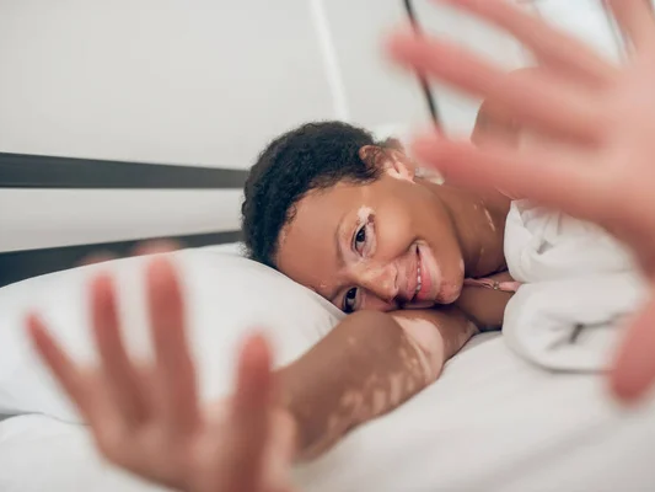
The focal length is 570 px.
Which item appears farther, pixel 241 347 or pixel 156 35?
pixel 156 35

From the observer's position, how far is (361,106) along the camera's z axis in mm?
2294

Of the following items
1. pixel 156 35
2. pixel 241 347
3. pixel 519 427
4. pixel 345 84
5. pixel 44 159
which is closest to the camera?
pixel 241 347

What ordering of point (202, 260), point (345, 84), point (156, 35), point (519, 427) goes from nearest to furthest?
point (519, 427) < point (202, 260) < point (156, 35) < point (345, 84)

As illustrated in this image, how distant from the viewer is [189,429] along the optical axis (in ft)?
1.13

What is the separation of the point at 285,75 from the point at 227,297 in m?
1.27

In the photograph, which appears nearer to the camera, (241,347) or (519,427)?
(241,347)

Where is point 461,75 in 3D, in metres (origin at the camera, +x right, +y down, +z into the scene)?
(0.08, -0.10, 0.32)

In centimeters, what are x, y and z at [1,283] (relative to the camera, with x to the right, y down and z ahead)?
(-57, 7, 101)

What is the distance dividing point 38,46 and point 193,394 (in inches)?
41.2

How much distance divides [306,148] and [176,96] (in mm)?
586

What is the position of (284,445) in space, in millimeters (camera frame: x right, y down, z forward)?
(-28, 131, 373)

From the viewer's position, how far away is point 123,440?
354 millimetres

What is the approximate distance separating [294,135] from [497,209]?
16.1 inches

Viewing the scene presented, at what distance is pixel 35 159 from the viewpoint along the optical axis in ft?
3.39

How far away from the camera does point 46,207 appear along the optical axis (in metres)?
1.14

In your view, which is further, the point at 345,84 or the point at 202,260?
the point at 345,84

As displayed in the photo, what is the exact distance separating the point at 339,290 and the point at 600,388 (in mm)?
489

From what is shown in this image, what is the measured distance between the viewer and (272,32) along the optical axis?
185 centimetres

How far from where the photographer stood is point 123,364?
14.0 inches

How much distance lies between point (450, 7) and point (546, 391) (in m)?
0.35

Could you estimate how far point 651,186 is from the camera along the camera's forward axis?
0.98 feet

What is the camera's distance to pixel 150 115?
1.38 meters
